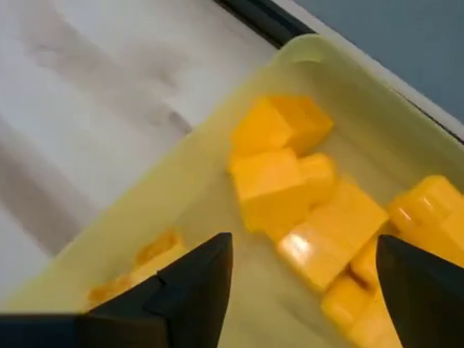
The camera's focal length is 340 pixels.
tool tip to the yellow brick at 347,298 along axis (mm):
69
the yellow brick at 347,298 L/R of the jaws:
right
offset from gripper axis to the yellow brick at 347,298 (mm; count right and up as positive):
(33, -75)
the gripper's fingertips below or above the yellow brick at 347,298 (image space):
above
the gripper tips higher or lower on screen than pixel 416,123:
lower
